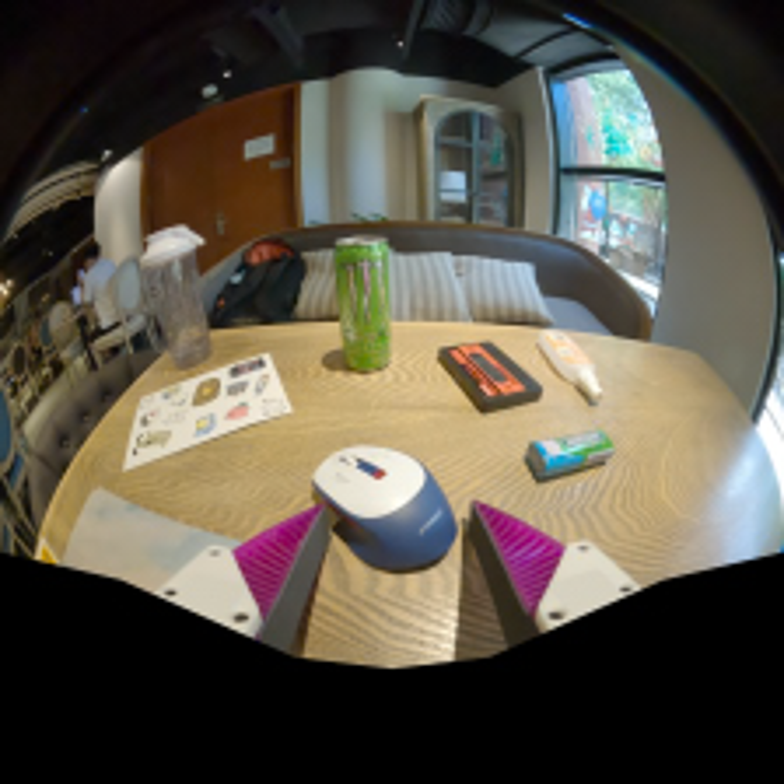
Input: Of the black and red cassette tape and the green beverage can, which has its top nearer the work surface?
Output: the black and red cassette tape
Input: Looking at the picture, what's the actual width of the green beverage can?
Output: ~4.9 cm
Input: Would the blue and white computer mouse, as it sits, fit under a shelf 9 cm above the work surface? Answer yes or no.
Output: yes
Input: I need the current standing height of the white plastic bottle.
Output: ~2.1 cm
